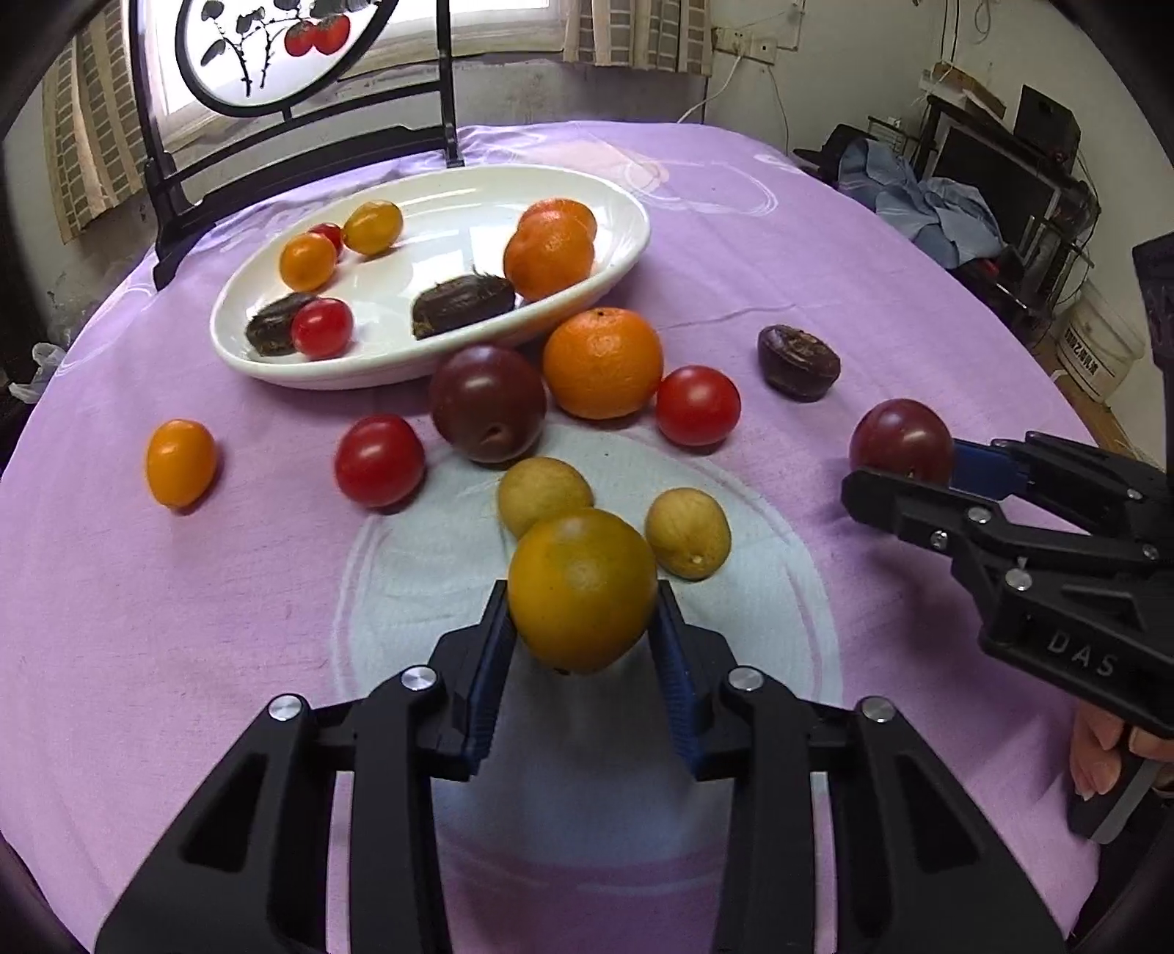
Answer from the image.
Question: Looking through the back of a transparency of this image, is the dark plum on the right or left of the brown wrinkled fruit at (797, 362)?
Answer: right

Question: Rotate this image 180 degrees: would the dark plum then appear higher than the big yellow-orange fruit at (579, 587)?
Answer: no

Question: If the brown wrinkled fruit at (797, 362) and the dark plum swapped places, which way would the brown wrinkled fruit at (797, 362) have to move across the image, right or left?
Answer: left

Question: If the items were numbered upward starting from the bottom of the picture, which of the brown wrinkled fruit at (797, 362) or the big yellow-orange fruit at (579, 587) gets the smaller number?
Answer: the big yellow-orange fruit

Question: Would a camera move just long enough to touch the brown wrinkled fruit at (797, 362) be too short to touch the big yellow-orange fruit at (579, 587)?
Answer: no

